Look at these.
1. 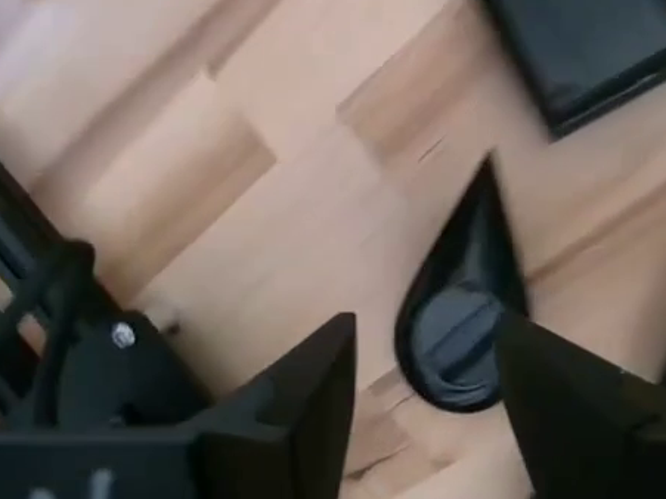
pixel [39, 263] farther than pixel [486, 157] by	2.0 in
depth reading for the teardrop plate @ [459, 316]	6.9 in
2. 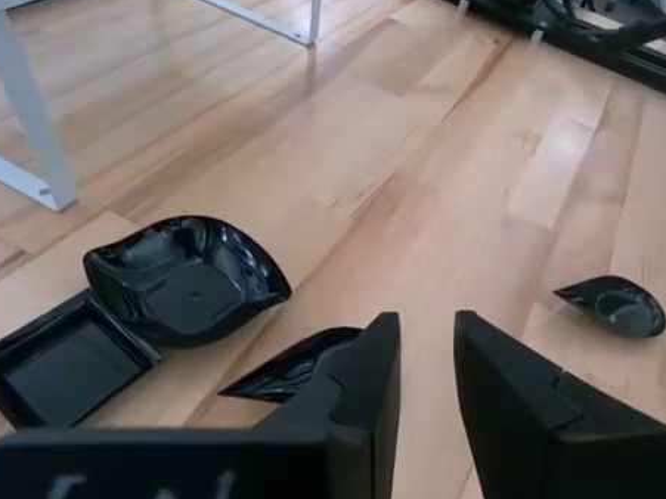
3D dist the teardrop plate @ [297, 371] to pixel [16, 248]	7.4 in
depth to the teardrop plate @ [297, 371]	10.1 in
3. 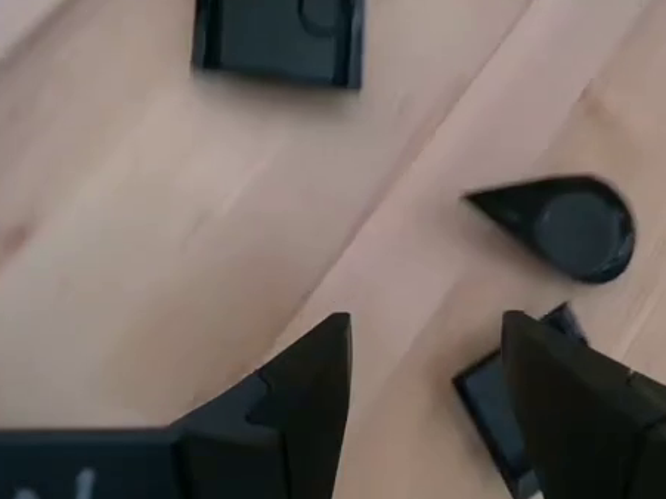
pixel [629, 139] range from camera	8.8 in
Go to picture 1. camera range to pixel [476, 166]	6.8 in
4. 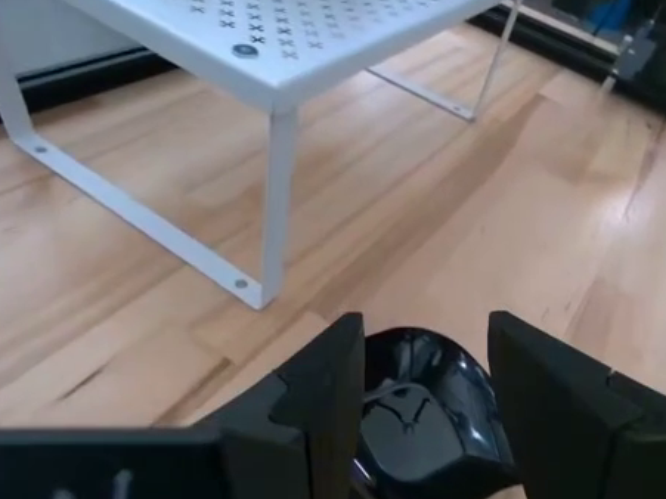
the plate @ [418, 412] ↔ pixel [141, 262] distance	6.9 in
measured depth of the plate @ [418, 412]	8.8 in
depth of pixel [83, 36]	16.1 in
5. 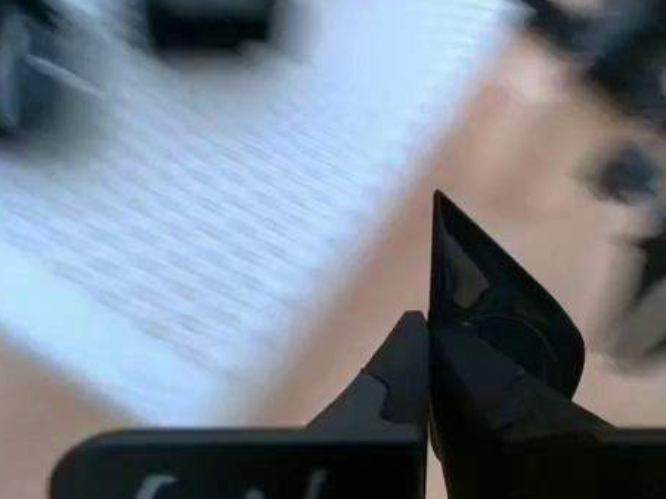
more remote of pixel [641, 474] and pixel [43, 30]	Pixel [43, 30]
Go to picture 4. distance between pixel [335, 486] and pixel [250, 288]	8.3 in
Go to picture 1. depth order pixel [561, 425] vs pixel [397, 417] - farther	Pixel [397, 417]
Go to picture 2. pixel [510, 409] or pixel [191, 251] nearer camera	Pixel [510, 409]
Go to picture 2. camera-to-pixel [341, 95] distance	18.3 in
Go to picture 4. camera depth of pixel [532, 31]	25.3 in
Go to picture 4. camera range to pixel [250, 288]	11.0 in
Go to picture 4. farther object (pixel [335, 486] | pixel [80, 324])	Pixel [80, 324]
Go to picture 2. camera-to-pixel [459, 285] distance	12.9 in
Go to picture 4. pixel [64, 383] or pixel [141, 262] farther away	Pixel [141, 262]
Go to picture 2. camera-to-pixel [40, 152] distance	11.6 in
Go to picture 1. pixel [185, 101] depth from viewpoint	8.0 in
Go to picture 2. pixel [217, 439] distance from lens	1.4 in
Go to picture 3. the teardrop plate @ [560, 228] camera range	7.9 in
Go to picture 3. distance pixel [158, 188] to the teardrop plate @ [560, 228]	6.6 in
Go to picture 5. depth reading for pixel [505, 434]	2.2 in
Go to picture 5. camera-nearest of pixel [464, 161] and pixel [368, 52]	Pixel [368, 52]
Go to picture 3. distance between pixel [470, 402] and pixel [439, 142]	4.4 in
